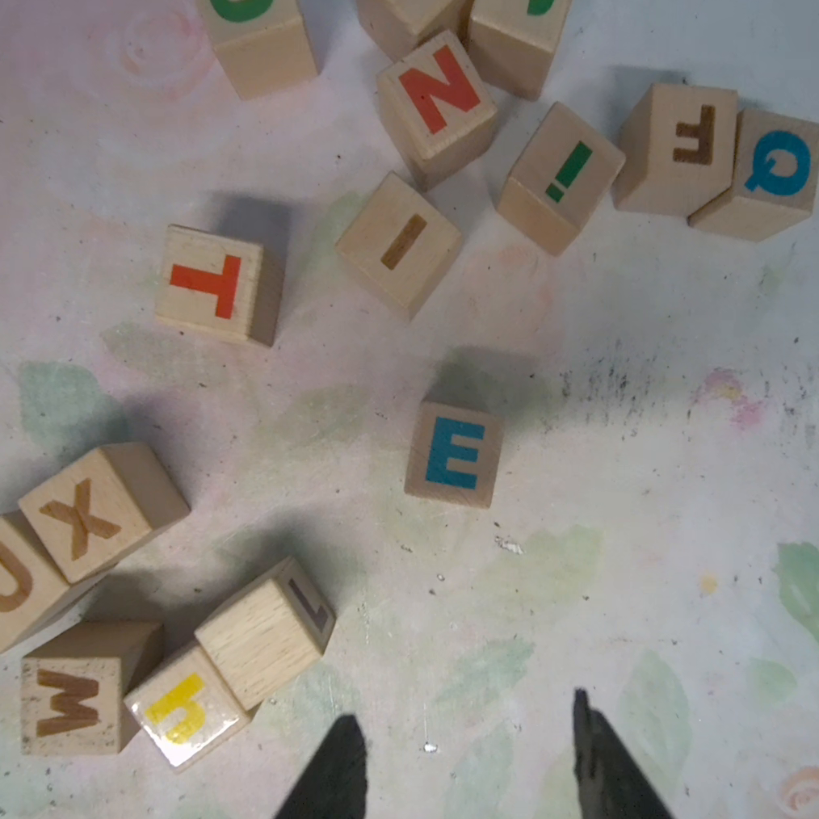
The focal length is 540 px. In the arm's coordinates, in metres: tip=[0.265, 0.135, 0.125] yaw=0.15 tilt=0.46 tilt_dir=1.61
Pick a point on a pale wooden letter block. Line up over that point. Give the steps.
Pale wooden letter block: pixel (570, 162)
Where the gripper would land: (449, 559)
Offset right in the image ≈ 0.038 m
Offset up in the image ≈ 0.129 m
Image right, in the arm's axes = (cos(yaw), sin(yaw)) = (cos(0.15), sin(0.15)) = (0.989, 0.149)
Image up, in the arm's axes = (-sin(yaw), cos(yaw)) = (-0.149, 0.989)
Move = offset right · image right + offset up · image up = 0.038 · (0.989, 0.149) + 0.129 · (-0.149, 0.989) = (0.018, 0.133) m
Goal = tip + move = (0.265, 0.135) + (0.018, 0.133) = (0.283, 0.268) m
Length of the move = √(0.018² + 0.133²) = 0.134 m
Already lined up (within 0.02 m)? 0.134 ≥ 0.02, so no
